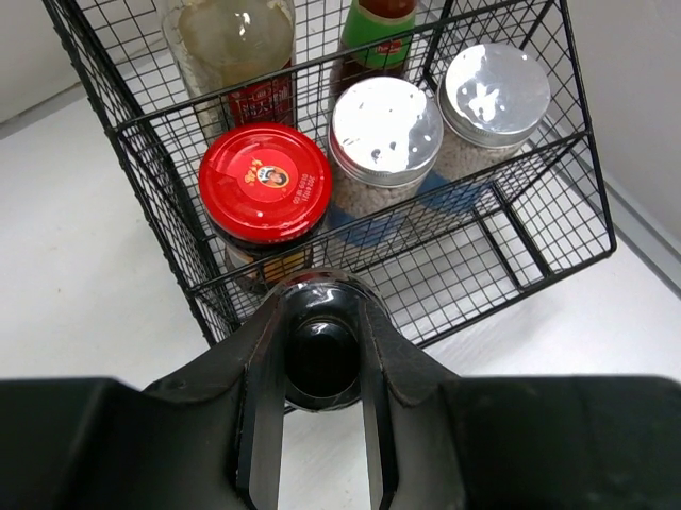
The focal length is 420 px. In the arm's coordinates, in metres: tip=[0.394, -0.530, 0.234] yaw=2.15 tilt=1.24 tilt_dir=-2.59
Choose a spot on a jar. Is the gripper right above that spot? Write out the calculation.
Jar: at (263, 174)
Going straight down, the gripper lands at: (327, 306)
Error right in the picture ~ -0.031 m
Error up in the picture ~ 0.074 m
Picture right, in the arm's axes = (cos(yaw), sin(yaw)) = (cos(2.15), sin(2.15)) = (-0.547, 0.837)
Picture up, in the arm's axes = (-sin(yaw), cos(yaw)) = (-0.837, -0.547)
Move = error right * picture right + error up * picture up = -0.031 * (-0.547, 0.837) + 0.074 * (-0.837, -0.547) = (-0.045, -0.066) m
Target = tip + move = (0.394, -0.530) + (-0.045, -0.066) = (0.349, -0.596) m
Distance to move = sqrt((-0.045)**2 + (-0.066)**2) = 0.080 m
Lined up (within 0.02 m)? 0.080 >= 0.02, so no
